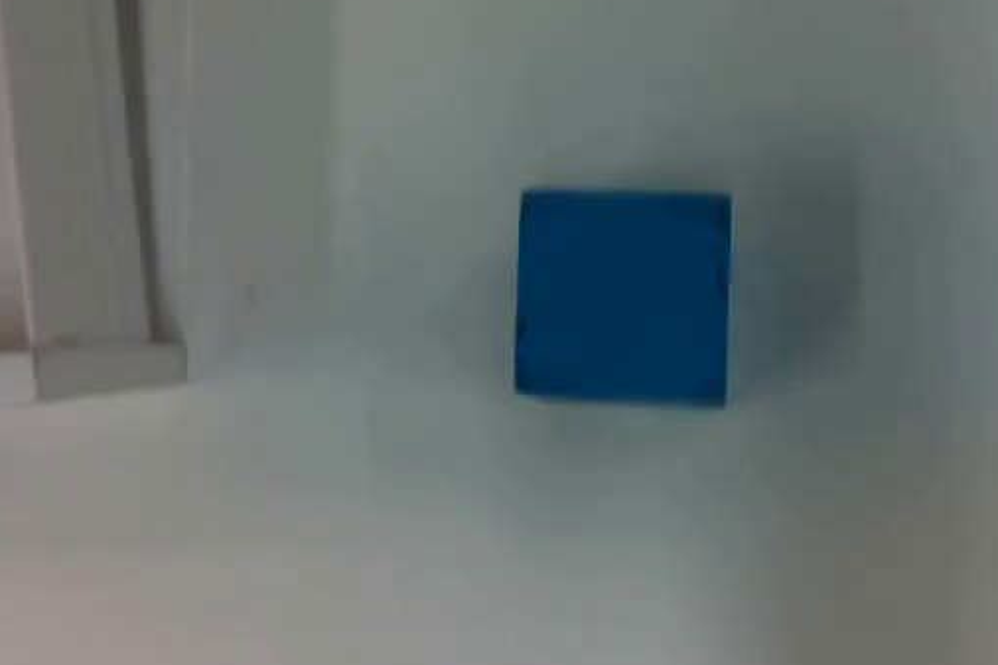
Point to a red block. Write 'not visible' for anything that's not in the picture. not visible
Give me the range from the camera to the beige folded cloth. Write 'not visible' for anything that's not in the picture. not visible
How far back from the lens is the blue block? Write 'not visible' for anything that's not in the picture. Roughly 278 millimetres.
